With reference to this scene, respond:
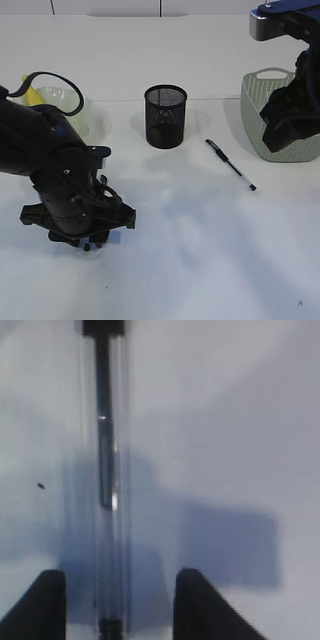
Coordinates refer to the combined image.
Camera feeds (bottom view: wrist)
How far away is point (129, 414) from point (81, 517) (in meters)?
0.030

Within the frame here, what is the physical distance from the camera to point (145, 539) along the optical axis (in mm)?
126

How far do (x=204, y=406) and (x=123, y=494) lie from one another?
1.23 inches

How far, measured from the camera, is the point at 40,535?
0.123m

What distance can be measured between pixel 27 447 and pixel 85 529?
2.7cm

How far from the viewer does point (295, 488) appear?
0.422 feet

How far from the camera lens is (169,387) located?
0.122 metres

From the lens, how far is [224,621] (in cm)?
9.2

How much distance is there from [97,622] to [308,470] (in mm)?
70

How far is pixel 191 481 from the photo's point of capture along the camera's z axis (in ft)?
0.412

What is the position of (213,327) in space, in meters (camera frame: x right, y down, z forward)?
(0.013, -0.039, 0.121)

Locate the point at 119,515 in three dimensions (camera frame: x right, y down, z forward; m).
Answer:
(-0.011, 0.010, 0.125)

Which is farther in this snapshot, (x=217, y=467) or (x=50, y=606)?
(x=217, y=467)

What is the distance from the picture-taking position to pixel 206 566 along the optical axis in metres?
0.129

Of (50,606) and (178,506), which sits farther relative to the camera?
(178,506)

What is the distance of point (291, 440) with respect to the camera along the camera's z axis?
0.127 meters
